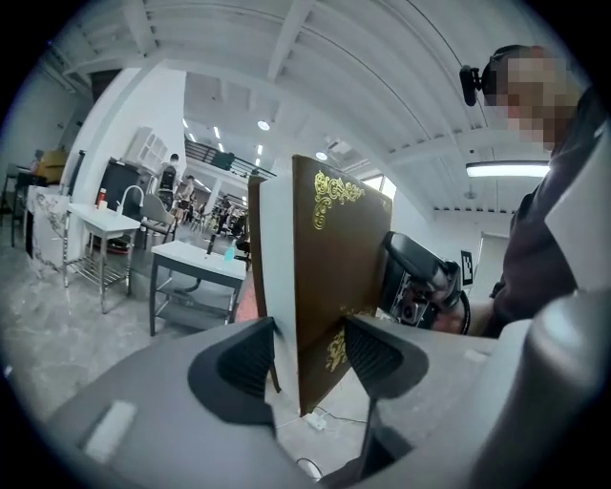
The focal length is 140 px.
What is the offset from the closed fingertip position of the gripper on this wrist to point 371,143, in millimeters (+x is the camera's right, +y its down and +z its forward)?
(857, -1479, 1508)

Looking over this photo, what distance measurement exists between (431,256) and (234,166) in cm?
805.7

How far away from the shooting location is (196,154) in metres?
4.98

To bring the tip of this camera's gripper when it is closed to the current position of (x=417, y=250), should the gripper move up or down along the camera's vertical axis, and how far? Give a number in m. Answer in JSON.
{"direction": "up", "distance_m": 0.050}

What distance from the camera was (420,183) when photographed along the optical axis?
2.09m

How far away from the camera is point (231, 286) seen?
979mm

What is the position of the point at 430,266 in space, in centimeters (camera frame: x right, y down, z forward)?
(15.2, 2.4, 14.7)

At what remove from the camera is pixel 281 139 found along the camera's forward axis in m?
6.11

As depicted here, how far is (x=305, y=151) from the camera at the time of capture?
661.1cm

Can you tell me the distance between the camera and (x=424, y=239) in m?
2.83

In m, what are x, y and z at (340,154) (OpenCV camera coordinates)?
(1.406, -4.150, 5.626)

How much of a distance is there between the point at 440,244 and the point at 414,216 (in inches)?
40.10

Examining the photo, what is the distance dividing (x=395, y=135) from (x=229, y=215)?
551.5cm

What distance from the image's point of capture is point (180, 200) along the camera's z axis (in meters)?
3.44

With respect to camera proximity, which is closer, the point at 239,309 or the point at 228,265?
the point at 239,309

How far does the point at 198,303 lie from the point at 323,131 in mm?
6787

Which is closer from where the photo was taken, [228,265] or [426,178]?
[228,265]

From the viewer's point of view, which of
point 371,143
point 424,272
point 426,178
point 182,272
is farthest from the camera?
point 426,178

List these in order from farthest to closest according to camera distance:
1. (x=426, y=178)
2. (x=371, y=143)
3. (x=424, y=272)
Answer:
(x=426, y=178) → (x=371, y=143) → (x=424, y=272)

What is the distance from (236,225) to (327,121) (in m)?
5.52

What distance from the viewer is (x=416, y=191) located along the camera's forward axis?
219.3 cm

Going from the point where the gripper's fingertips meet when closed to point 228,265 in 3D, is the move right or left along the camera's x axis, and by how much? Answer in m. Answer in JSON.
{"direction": "left", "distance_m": 0.670}

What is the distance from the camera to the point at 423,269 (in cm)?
14.6

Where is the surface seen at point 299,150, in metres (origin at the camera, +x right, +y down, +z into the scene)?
(-0.480, -5.018, 6.550)

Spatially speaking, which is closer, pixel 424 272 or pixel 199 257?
pixel 424 272

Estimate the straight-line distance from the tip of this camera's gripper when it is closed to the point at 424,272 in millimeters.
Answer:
140

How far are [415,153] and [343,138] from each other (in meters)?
0.99
